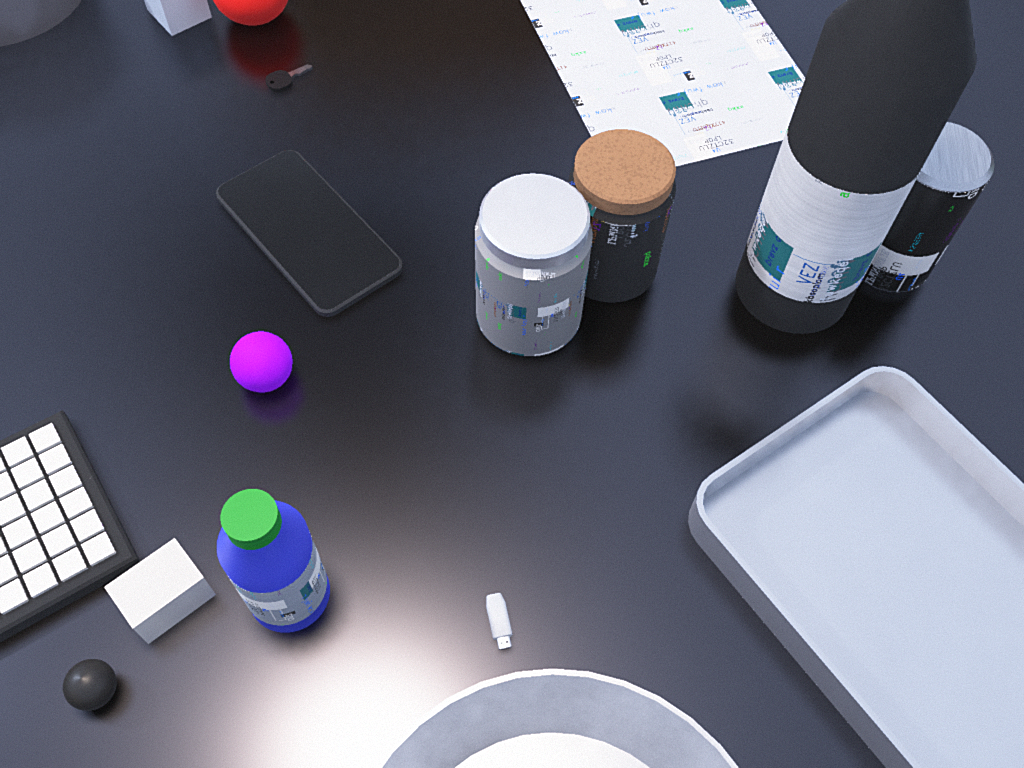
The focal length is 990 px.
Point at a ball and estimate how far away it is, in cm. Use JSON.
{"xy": [89, 684], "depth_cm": 57.3}
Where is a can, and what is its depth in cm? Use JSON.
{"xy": [932, 210], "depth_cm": 68.3}
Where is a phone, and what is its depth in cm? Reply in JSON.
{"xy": [309, 232], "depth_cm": 77.5}
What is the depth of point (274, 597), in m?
0.564
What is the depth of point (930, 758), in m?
0.586
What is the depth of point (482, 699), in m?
0.565
